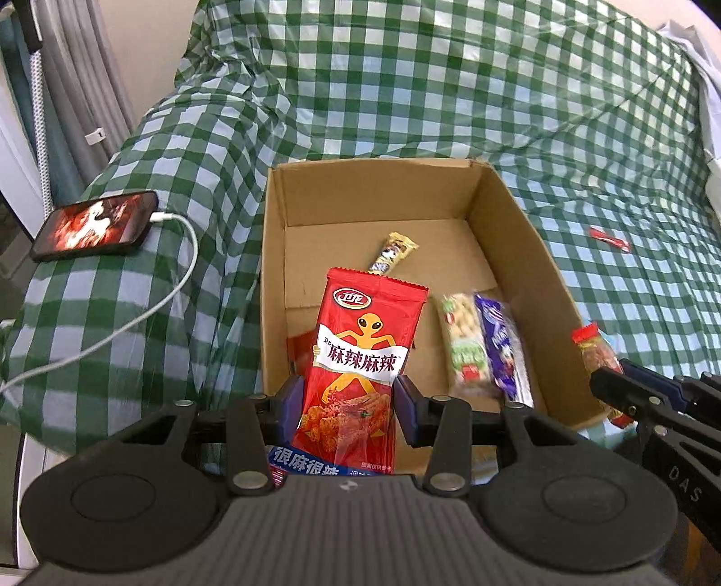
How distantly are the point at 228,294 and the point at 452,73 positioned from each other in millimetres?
555

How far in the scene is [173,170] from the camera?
0.34 m

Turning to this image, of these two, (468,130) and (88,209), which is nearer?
(88,209)

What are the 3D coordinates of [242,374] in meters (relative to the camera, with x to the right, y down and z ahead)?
(-0.124, 0.083, 0.362)

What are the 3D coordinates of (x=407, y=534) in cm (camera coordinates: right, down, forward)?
(0.9, 3.9, 4.6)

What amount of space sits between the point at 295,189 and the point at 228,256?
13.0 cm

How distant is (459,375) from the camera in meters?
0.31

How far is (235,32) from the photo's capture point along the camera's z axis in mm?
454

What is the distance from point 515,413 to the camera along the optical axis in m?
0.09

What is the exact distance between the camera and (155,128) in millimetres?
378

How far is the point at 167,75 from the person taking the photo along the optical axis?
2.154 feet

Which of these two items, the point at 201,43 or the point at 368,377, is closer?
the point at 368,377

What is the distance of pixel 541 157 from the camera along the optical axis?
55.7cm

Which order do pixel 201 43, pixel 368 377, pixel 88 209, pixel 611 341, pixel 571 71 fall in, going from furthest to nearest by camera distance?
pixel 201 43
pixel 571 71
pixel 611 341
pixel 88 209
pixel 368 377

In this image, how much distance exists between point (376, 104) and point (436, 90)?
12.1cm

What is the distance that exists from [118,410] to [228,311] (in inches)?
8.07

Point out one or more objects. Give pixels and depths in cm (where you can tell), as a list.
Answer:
- big red spicy-strip packet (361, 361): 16.8 cm
- green-white packet (462, 347): 32.5 cm
- white cable (149, 311)
- phone (95, 224): 26.0 cm
- open cardboard box (536, 266): 32.2 cm

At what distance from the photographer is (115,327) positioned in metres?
0.23
